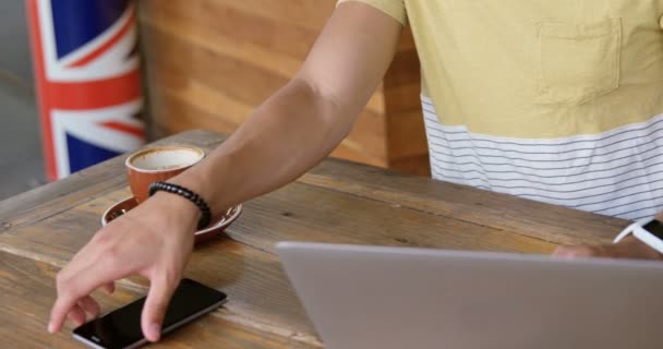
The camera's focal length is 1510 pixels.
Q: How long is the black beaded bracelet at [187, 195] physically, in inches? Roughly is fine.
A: approximately 3 inches
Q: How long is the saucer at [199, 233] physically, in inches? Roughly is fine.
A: approximately 6 inches
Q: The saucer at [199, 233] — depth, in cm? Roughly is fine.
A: approximately 167 centimetres
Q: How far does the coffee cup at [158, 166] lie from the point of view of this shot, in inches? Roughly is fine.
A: approximately 70 inches
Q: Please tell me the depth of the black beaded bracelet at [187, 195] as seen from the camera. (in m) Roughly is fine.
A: approximately 1.61 metres
